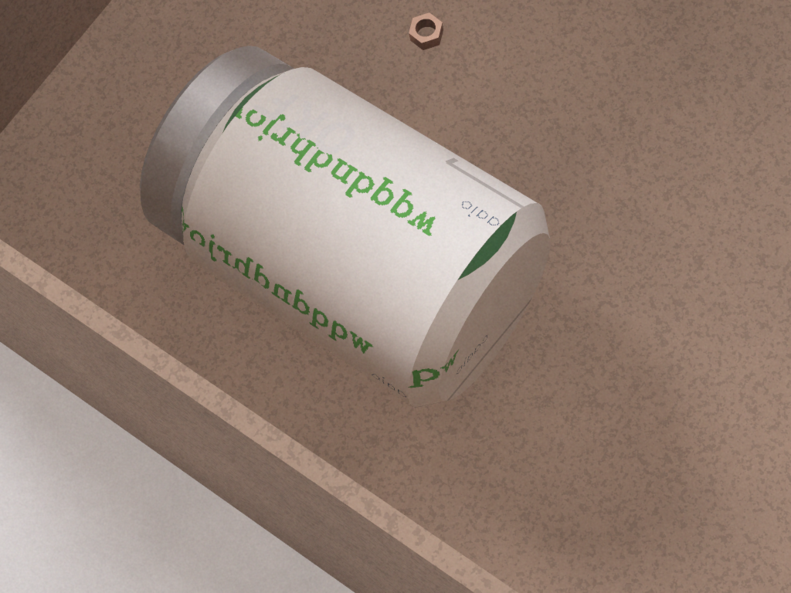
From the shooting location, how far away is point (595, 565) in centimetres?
45.7

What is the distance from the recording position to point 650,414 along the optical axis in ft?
1.545

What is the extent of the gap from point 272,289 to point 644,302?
113 mm

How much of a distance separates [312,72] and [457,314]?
0.291 ft

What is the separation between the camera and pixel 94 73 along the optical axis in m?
0.531

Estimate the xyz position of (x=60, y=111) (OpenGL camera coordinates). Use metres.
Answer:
(-0.108, 0.060, -0.528)

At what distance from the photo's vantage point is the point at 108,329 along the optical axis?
31.7 centimetres

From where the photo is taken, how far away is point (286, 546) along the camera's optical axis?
0.472m

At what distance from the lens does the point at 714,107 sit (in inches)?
19.79

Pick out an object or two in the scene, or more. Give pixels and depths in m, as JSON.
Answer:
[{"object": "jar", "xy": [344, 223], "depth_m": 0.432}]

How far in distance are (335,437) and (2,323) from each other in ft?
0.336

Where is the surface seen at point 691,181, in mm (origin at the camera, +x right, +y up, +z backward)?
(89, 35, -495)

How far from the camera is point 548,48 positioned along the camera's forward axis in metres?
0.516

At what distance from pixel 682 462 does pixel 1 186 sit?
0.752ft

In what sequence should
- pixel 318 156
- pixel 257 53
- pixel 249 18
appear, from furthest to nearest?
pixel 249 18 → pixel 257 53 → pixel 318 156

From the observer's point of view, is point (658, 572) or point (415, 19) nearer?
point (658, 572)

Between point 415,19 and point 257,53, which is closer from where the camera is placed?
point 257,53

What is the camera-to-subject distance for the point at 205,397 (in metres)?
0.310
